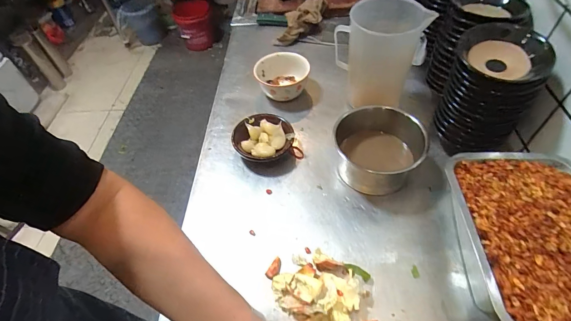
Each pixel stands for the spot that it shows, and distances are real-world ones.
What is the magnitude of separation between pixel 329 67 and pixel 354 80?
0.075 metres

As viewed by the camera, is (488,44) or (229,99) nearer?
(488,44)

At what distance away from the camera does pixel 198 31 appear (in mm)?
2199

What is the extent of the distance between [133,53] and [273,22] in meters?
1.827

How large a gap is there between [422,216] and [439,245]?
0.053m

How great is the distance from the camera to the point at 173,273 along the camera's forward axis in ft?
0.959

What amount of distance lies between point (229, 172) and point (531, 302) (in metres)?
0.482

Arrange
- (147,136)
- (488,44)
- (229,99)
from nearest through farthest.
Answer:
(488,44), (229,99), (147,136)

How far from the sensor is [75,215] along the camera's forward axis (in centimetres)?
29.1

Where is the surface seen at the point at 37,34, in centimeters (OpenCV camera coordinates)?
(-155.0, -78.9, 196.8)

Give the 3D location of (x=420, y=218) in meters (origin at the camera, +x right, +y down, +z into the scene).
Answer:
(0.227, 0.097, 0.529)

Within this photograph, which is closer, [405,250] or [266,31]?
[405,250]

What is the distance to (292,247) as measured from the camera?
0.503 m

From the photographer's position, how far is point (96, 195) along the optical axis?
0.976 feet

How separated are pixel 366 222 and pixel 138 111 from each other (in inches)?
71.94

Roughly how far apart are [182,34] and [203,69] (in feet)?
1.000

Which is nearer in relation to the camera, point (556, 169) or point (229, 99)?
point (556, 169)

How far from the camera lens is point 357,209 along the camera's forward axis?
0.548 metres

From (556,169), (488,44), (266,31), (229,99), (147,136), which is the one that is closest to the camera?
(556,169)

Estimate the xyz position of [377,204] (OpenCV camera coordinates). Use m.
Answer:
(0.162, 0.078, 0.551)

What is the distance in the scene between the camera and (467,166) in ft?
1.521

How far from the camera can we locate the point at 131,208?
1.001 feet

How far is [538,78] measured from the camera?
17.08 inches
